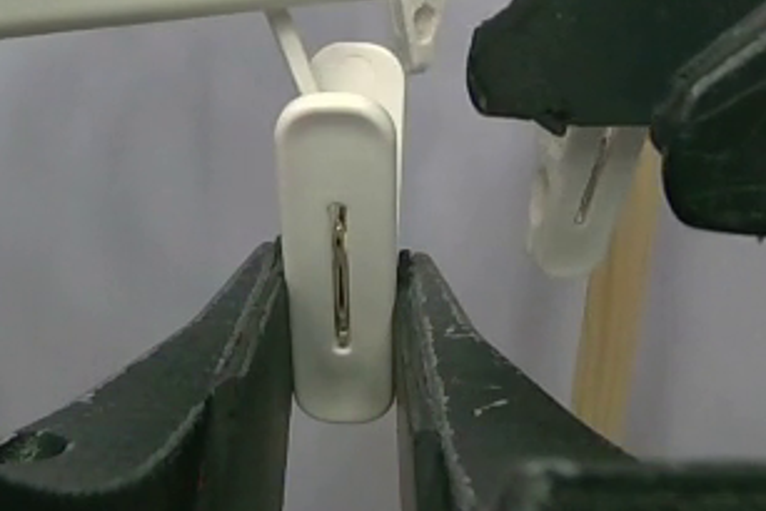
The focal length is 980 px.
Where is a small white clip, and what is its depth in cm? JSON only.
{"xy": [582, 165], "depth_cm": 18.1}
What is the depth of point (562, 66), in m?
0.157
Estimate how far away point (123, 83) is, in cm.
59.2
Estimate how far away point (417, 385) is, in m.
0.094
